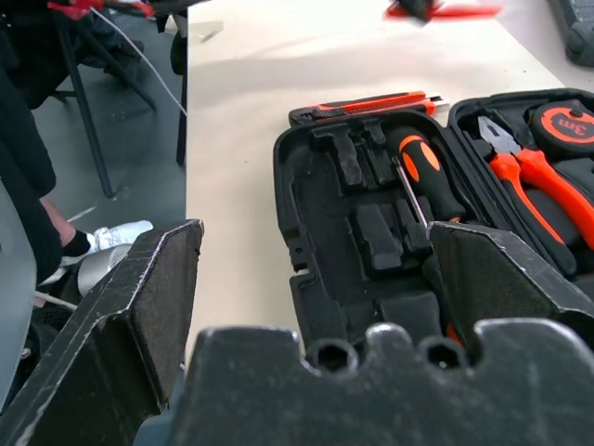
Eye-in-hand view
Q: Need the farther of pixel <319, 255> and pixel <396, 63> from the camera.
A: Farther: pixel <396, 63>
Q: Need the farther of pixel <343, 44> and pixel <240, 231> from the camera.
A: Farther: pixel <343, 44>
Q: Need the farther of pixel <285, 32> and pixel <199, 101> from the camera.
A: Farther: pixel <285, 32>
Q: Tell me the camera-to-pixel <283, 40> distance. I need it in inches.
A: 18.1 inches from the camera.
